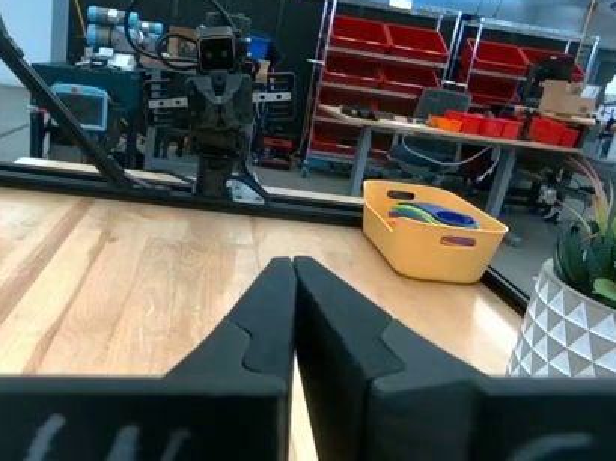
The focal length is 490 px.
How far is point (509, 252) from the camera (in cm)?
329.0
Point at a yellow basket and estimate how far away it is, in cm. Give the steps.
Position in the image: (431, 252)
Edge pixels: (363, 224), (499, 243)
Apparent size = sqrt((499 - 363)**2 + (243 - 224)**2) = 137 px
Real size ~ 18.2 cm
Distance from the camera = focal length * real size / apparent size = 490 * 18.2 / 137 = 65.1 cm
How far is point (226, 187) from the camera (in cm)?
76.7
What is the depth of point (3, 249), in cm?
53.6
